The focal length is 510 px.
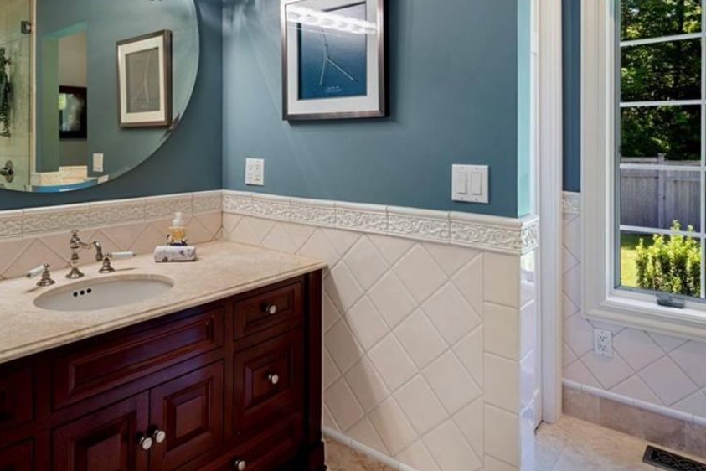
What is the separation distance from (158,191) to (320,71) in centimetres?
82

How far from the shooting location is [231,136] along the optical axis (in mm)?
2262

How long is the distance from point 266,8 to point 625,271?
6.54 feet

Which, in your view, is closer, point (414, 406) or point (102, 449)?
point (102, 449)

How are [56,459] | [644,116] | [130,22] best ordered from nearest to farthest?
[56,459]
[130,22]
[644,116]

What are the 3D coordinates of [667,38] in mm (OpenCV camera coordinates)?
(1343, -848, 2279)

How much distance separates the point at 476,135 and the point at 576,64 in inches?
42.8

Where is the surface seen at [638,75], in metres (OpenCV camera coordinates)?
(1.26, -0.71, 2.35)

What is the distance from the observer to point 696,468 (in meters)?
2.20

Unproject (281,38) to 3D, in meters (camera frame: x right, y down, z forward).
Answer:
(-0.29, -0.79, 2.00)

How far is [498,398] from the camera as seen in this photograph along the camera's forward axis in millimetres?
1631

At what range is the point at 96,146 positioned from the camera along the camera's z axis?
5.99 feet

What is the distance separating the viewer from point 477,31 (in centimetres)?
156

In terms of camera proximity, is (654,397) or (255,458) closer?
(255,458)

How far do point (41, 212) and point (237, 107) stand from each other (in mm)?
918

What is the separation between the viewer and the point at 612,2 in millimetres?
2336

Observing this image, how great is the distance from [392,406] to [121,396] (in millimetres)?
936

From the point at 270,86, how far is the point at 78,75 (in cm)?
73

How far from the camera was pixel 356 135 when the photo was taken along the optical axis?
185 cm

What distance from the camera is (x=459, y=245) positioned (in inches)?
65.2

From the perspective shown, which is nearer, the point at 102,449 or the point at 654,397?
the point at 102,449

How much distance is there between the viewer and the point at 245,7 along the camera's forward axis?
7.04 ft

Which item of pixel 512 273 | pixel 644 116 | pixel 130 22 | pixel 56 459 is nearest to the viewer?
pixel 56 459
